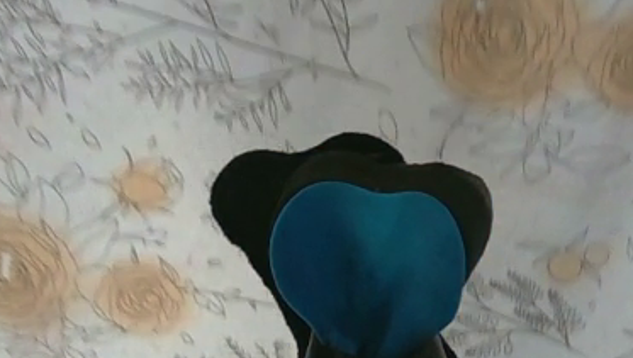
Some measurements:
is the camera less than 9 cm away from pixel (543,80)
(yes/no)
No.
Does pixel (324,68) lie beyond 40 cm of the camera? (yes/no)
No.
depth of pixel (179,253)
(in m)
0.240 m.
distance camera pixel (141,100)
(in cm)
22.7 cm.
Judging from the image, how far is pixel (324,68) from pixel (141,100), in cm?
5.5 cm.
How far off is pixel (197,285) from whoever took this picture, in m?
0.243 m.
